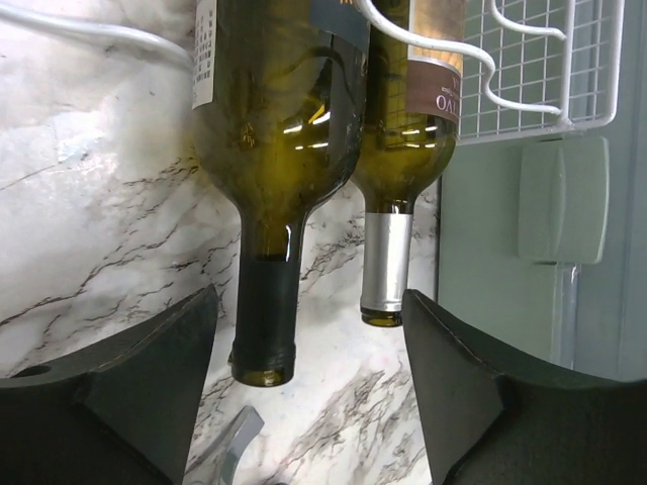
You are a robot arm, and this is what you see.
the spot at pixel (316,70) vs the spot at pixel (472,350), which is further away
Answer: spot at pixel (316,70)
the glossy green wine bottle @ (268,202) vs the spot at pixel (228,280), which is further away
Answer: spot at pixel (228,280)
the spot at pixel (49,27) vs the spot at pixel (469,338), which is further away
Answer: spot at pixel (49,27)
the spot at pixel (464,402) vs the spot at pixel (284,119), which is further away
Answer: spot at pixel (284,119)
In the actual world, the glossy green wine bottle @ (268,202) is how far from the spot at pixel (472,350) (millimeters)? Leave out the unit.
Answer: 102
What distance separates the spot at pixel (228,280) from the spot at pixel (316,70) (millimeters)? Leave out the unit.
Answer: 116
